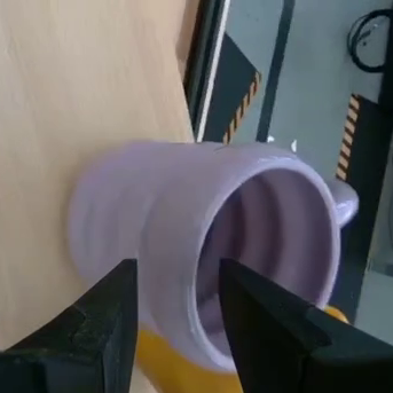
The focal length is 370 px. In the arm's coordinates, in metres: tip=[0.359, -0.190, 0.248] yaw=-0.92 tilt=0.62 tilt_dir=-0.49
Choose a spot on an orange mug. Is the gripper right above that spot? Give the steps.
Orange mug: pixel (162, 357)
Going straight down, the gripper lands at: (55, 223)
Error right in the image ≈ 0.052 m
Error up in the image ≈ -0.079 m
Image right, in the arm's axes = (cos(yaw), sin(yaw)) = (cos(-0.92), sin(-0.92)) = (0.606, -0.796)
Image up, in the arm's axes = (-sin(yaw), cos(yaw)) = (0.796, 0.606)
Move = error right × image right + error up × image up = 0.052 × (0.606, -0.796) + (-0.079) × (0.796, 0.606) = (-0.031, -0.089) m
Goal = tip + move = (0.359, -0.190) + (-0.031, -0.089) = (0.328, -0.279) m
Distance to move = √((-0.031)² + (-0.089)²) = 0.094 m
Lined up (within 0.02 m)? 0.094 ≥ 0.02, so no
